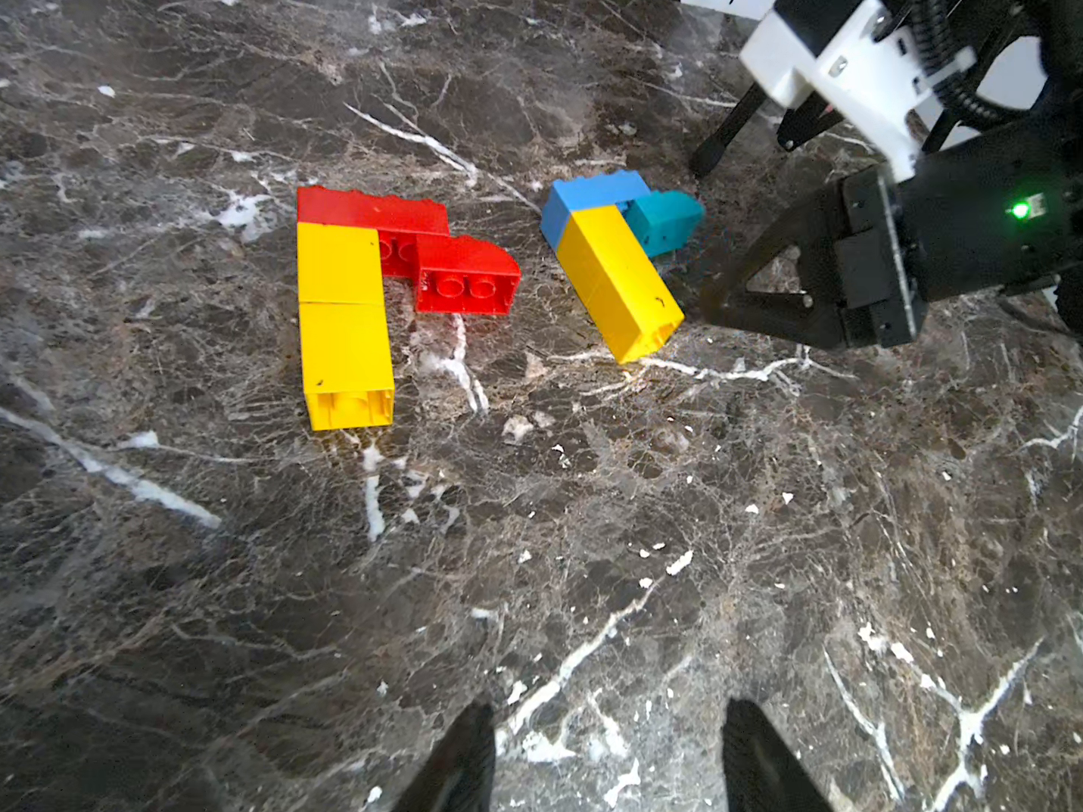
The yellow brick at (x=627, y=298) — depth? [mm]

Looks like 272 millimeters.

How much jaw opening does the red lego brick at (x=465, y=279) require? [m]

I'd estimate 0.048 meters.

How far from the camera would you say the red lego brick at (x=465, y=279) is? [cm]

Estimated at 25.2 centimeters.

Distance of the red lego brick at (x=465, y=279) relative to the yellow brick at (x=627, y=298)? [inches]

Approximately 3.3 inches.

